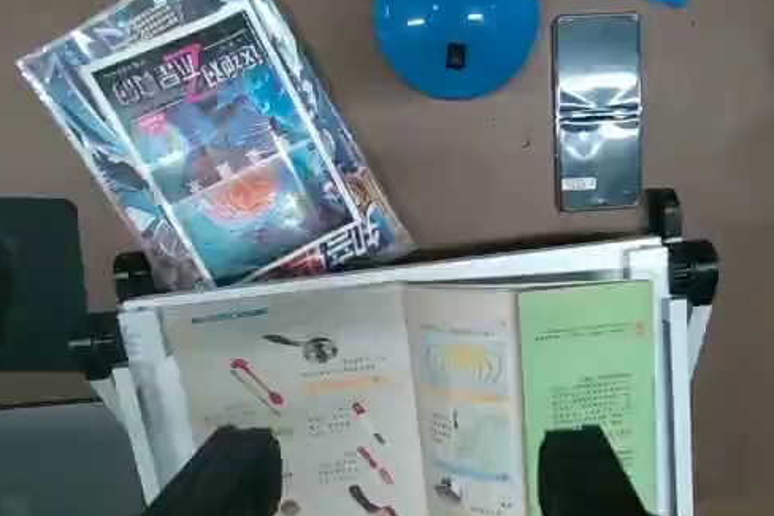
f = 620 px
Quick one: is the black phone at 595,107 under 2.2 in wide? no
Give the true size of the black phone at 595,107 along its longest axis. 6.7 in, roughly.
I'm trying to figure out if the black phone at 595,107 or the green leaf at 595,402 is closer to the camera. Which? The nearer one is the green leaf.
Work out how far the book at 413,418 is from the camera's viewpoint. The depth is 17.9 in.
